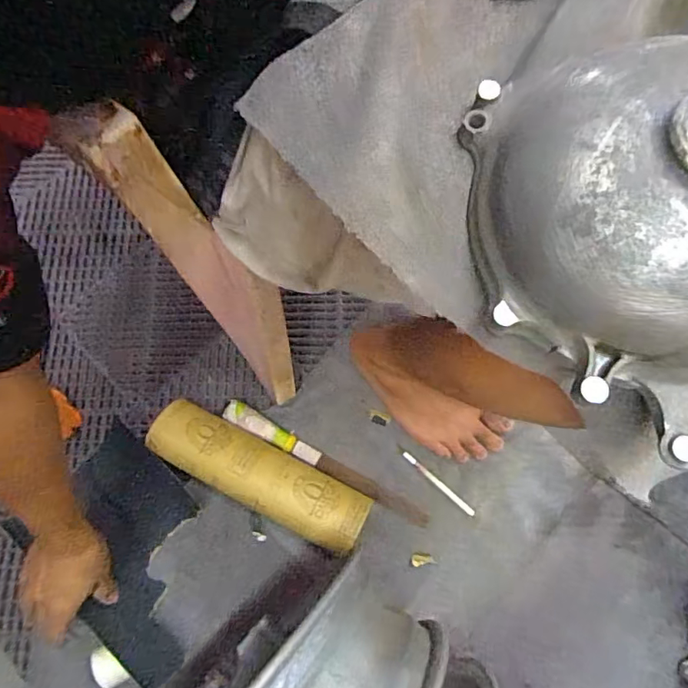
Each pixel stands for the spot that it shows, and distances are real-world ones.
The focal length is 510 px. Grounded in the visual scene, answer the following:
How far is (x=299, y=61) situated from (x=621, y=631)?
0.71m

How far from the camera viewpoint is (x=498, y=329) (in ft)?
0.84

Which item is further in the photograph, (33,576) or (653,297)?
(33,576)

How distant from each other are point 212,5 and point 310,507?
1.640ft

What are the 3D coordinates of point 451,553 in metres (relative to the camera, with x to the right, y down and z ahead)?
(0.137, 0.266, 0.651)

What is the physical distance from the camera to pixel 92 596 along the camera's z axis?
545 mm

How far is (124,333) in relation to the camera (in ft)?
2.48

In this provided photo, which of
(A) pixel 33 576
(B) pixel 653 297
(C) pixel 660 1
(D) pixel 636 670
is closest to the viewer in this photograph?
(B) pixel 653 297

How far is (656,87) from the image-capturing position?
21.3 centimetres

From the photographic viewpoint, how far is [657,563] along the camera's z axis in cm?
64.1

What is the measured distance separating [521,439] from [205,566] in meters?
0.44

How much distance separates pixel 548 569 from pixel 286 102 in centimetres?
61.7

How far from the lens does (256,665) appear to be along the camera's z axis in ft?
1.43

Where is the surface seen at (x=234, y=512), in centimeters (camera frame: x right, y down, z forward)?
(-14.1, 21.8, 66.9)

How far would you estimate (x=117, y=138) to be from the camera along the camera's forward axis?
0.31 meters

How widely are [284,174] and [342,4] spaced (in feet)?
0.35

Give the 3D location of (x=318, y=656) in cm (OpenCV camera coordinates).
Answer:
(-1.8, 22.2, 36.6)

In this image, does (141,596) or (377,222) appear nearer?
(377,222)

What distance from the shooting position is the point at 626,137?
208 millimetres

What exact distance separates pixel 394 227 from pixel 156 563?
0.57 meters

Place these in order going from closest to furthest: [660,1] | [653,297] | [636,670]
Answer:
[653,297] → [660,1] → [636,670]

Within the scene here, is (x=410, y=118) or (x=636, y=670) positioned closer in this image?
(x=410, y=118)

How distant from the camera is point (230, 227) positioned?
0.42 metres
